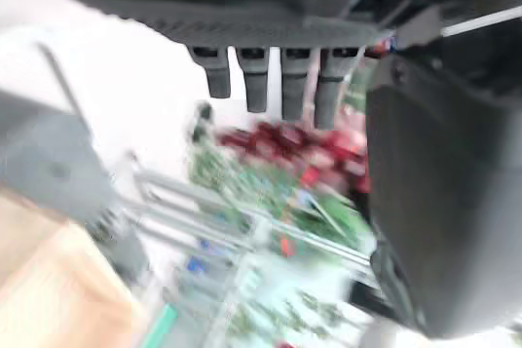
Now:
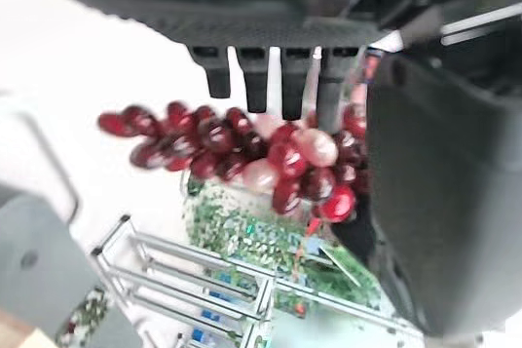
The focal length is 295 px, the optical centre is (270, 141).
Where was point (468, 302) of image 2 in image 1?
on the gripper
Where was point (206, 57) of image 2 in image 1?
on the gripper
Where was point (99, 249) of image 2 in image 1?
hidden
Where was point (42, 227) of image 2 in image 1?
[71, 145]
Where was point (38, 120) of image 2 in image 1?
[53, 50]
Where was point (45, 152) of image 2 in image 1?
[60, 83]
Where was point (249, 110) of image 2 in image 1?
on the gripper
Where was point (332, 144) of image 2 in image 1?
hidden
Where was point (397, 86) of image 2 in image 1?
on the gripper
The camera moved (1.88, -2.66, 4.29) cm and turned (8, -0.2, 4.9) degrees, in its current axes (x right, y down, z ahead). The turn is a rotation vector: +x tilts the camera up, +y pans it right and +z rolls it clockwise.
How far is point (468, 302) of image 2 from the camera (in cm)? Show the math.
Same point in image 1: it moves with the camera, so can't triangulate
Depth by eye ≈ 7.2 cm
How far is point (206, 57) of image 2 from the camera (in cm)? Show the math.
Same point in image 1: it moves with the camera, so can't triangulate
Depth by eye ≈ 11.4 cm
